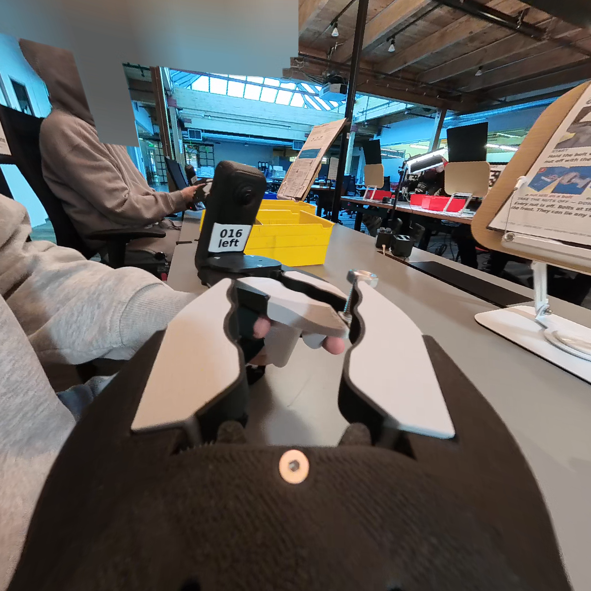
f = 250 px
what depth is the spot at pixel (559,428) at
In cm, please. Round it. Leave out the unit.

23

the camera and the spot at pixel (531,453) more than 50 cm apart? Write 1 for yes and 0 for no.

0

distance from camera to the spot at pixel (428,234) (cm)? Round it. Leave out the unit.

239

what is distance of the spot at pixel (89,144) to the camera
In cm, please. Round it. Leave out the unit.

78

what is distance between the spot at pixel (531,453) and the spot at pixel (559,428)
In cm, please. Round it. Leave out the unit.

6

The spot at pixel (586,118) — depth (cm)? Round it. Leave out the unit.

31

From the camera's point of view, is the spot at pixel (379,281) more than 40 cm away? Write 1 for yes and 0 for no.

1

